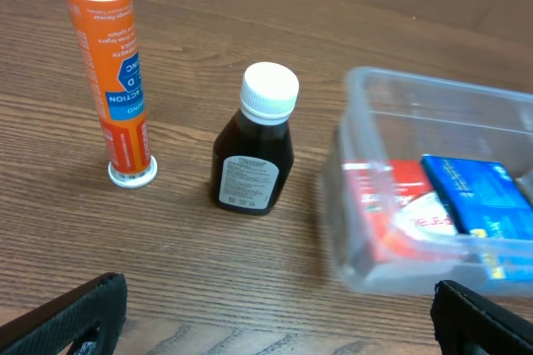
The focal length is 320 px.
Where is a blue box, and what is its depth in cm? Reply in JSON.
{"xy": [491, 211], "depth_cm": 23.2}
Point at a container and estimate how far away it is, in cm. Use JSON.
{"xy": [414, 114], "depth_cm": 25.0}
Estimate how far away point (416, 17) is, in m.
0.551
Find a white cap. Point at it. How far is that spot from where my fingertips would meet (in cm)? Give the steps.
Where the fingertips would meet: at (274, 291), depth ≈ 9.5 cm
White cap: at (269, 90), depth ≈ 15.9 cm
Forward = object depth − fingertip depth = 15.9 − 9.5 = 6.4 cm
Right of the fingertips ≈ -0.3 cm
Down from the fingertips ≈ -7.8 cm
Total distance = √(forward² + right² + down²) = √(6.4² + (-0.3)² + (-7.8)²) = 10.1 cm
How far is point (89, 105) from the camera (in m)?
0.273
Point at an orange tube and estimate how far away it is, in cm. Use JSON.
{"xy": [103, 18], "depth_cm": 13.9}
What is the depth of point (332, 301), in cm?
21.7
